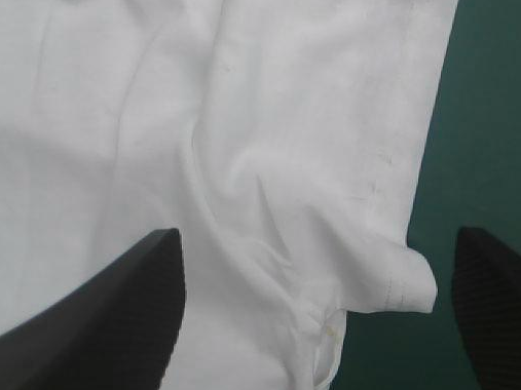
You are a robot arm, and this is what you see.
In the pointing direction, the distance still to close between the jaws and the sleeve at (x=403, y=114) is 0.14 meters.
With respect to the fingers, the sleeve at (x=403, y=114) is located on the right.
